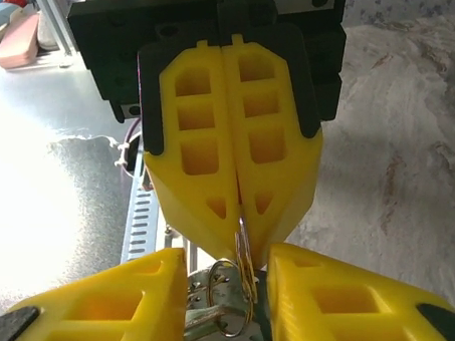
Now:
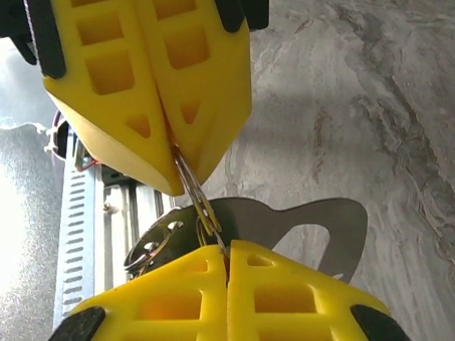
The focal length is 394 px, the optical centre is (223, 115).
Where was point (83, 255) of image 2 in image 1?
hidden
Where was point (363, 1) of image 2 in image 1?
[449, 39]
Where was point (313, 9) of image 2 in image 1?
[394, 44]
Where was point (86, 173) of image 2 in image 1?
[152, 192]
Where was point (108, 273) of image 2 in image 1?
hidden
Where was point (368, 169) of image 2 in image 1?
[443, 227]
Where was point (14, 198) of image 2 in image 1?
[84, 208]
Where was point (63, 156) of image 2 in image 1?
[132, 173]
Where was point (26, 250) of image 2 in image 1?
[90, 262]
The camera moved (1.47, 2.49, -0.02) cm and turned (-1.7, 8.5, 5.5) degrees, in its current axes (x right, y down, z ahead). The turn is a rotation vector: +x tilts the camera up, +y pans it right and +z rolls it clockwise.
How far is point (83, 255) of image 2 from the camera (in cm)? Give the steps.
Match in image 1: hidden, so can't triangulate
Depth by eye ≈ 41.8 cm
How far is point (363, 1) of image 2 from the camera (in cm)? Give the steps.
Match in image 1: (449, 39)
Lens distortion: small
With the camera's turn undone = (449, 39) rotated by (1.7, -8.5, -5.5) degrees = (370, 15)
Parallax in y = 15 − 1 = 14 px
Pixels from centre = 15 − 115 = -100 px
Depth = (focal length × move down − pixels from centre × move ahead) ÷ parallax = (394 × 2.49 − (-100) × (-0.02)) ÷ 14 = (981.06 − 2) ÷ 14 = 979.06 ÷ 14 = 69.9 cm
